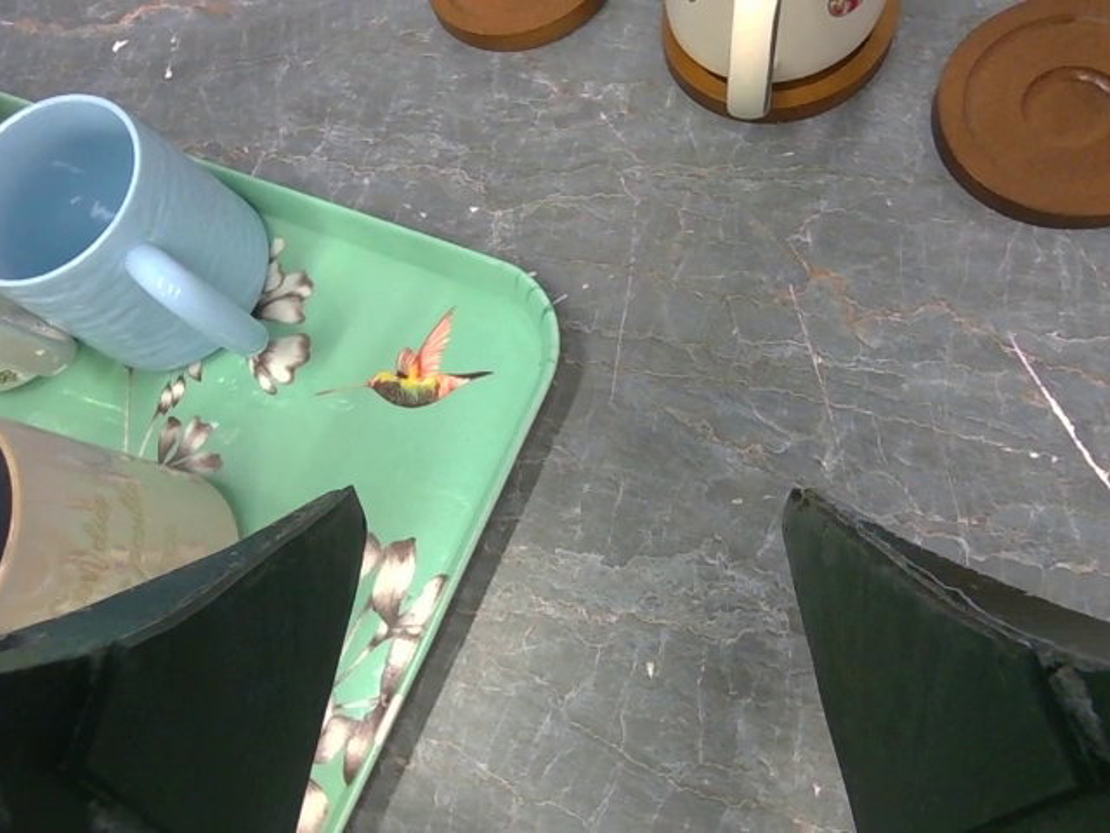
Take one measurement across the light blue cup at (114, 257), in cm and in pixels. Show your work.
Actual size ≈ 9.0 cm
Opposite edges: (70, 332), (177, 151)
Apparent size = √((177 − 70)² + (332 − 151)²) = 210 px
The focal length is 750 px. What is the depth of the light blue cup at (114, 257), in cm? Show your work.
Distance from the camera = focal length × actual size ÷ apparent size = 750 × 9.0 ÷ 210 = 32.1 cm
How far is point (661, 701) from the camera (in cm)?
29.0
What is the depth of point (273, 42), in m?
0.427
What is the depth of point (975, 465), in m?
0.291
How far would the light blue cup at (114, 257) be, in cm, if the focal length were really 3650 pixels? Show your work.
Distance from the camera = focal length × actual size ÷ apparent size = 3650 × 9.0 ÷ 210 = 156.4 cm
